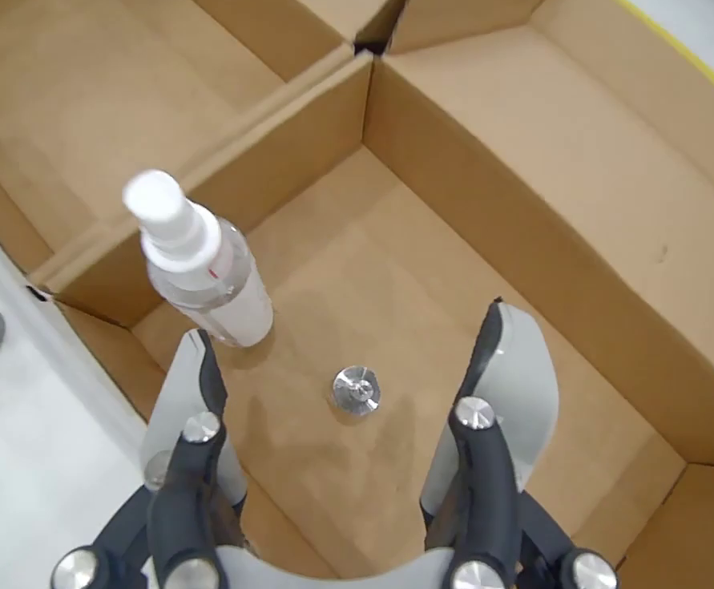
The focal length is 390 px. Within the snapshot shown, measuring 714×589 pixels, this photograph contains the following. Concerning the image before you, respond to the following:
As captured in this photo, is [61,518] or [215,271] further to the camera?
[61,518]

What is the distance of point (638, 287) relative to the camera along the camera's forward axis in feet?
0.638

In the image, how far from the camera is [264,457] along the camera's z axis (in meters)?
0.211

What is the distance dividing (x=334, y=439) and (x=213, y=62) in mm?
284

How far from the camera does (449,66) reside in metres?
0.239

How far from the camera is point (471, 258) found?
262mm

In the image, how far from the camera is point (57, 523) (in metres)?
0.196

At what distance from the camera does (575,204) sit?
8.21 inches

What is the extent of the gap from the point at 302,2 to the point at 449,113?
0.111 m

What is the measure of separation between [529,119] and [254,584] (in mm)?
266

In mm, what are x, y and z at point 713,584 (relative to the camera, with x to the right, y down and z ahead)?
(173, 139, 159)

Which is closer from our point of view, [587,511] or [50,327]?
[50,327]

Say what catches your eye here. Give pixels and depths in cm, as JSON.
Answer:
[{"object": "cardboard box", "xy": [574, 159], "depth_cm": 23.2}, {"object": "metal disc", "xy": [356, 390], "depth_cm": 21.7}, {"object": "spray bottle", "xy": [205, 270], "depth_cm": 13.3}]

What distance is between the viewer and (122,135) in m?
0.268

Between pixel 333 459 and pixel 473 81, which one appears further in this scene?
pixel 473 81

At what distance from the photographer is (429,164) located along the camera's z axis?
0.246 m

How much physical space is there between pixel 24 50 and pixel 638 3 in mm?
1853

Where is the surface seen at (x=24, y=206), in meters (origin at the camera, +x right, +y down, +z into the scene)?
(-0.221, -0.059, 0.246)
